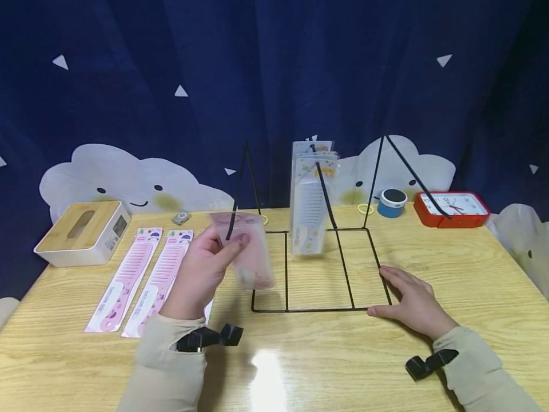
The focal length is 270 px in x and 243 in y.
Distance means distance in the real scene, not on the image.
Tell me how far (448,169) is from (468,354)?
1.416 feet

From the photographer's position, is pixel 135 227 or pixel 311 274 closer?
pixel 311 274

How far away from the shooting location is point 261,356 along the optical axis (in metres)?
0.442

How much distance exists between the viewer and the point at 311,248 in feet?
1.763

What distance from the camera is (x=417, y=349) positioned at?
42.9cm

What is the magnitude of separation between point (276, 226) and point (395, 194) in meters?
0.294

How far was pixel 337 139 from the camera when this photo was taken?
561 mm

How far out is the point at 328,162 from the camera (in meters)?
0.384

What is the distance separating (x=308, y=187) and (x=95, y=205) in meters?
0.531

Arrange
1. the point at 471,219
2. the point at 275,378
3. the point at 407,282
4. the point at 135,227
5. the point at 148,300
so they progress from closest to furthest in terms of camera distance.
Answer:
1. the point at 275,378
2. the point at 407,282
3. the point at 148,300
4. the point at 471,219
5. the point at 135,227

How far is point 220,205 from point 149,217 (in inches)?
7.23

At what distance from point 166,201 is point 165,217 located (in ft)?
0.174

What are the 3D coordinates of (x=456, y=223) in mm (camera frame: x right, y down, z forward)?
(421, 46, 608)

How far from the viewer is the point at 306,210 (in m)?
0.459

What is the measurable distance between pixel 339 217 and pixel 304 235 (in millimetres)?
200

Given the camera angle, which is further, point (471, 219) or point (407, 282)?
point (471, 219)

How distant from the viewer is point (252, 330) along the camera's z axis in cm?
48.0

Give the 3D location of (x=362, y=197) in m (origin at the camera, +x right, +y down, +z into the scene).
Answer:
(0.223, -0.024, 0.683)

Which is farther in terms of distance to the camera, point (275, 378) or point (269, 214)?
point (269, 214)

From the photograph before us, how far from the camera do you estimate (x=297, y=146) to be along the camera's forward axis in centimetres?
41.7

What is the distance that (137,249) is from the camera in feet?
2.066

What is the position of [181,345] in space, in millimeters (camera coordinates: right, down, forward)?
(-110, 185, 335)

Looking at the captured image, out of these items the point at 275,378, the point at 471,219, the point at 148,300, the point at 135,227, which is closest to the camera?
the point at 275,378
